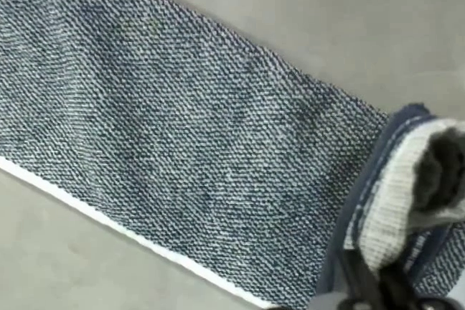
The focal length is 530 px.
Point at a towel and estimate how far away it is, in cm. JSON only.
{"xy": [53, 67], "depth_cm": 36.2}
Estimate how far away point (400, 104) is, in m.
0.316
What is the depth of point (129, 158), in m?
0.365
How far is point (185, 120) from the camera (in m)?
0.349
